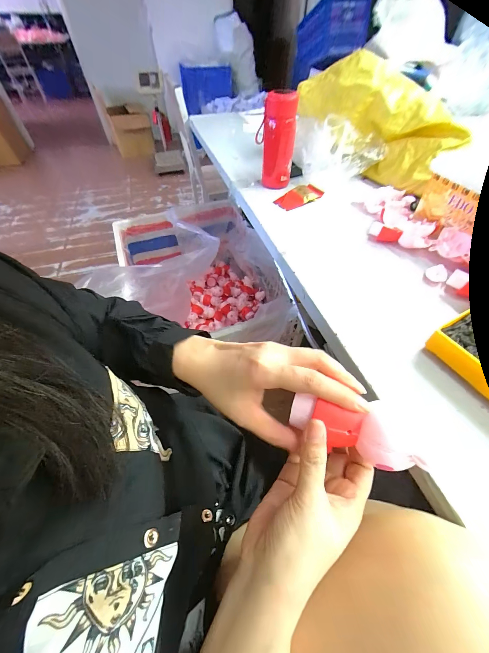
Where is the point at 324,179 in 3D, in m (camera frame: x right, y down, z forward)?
(0.194, -0.353, 0.598)

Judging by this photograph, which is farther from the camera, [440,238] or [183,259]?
[183,259]

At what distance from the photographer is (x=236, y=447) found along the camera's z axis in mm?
380

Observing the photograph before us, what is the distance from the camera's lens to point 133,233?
1.24 meters

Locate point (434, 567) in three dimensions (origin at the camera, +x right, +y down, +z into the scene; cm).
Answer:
(12.6, 16.0, 16.4)

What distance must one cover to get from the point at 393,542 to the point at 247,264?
1187mm

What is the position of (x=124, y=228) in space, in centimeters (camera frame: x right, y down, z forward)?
(-56.0, -45.6, 116.0)

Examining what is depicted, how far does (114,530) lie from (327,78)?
0.94 metres

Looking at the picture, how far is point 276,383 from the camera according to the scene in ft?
0.65

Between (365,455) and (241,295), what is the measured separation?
1051 mm

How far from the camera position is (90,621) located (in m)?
0.14

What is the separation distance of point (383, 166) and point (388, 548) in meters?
0.77

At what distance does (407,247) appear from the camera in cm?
45.8

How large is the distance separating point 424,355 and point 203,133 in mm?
1218

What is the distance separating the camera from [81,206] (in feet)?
7.29

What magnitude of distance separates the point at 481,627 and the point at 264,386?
182 millimetres

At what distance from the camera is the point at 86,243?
191.6 centimetres

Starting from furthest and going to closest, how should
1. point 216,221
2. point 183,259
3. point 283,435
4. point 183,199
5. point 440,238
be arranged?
point 183,199, point 216,221, point 183,259, point 440,238, point 283,435

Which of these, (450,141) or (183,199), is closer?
(450,141)

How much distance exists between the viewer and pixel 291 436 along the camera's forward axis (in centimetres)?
20.4

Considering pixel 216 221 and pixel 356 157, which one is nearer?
pixel 356 157

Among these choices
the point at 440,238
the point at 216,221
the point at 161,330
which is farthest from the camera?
the point at 216,221

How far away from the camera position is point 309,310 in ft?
1.32
